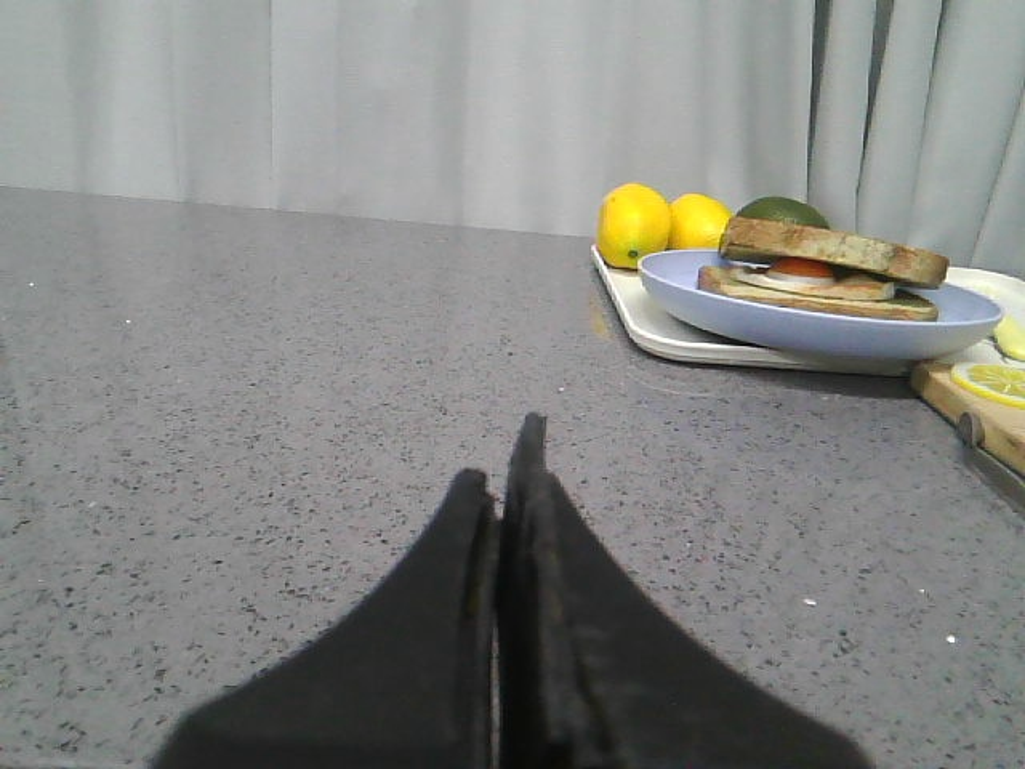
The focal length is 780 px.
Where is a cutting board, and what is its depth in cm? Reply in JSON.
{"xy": [931, 377], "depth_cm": 43.8}
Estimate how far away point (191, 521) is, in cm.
28.0
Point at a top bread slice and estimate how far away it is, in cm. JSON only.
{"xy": [756, 241], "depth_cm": 50.3}
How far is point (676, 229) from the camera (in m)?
0.663
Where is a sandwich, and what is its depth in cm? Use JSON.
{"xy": [791, 265], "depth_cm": 51.2}
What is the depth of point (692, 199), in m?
0.675
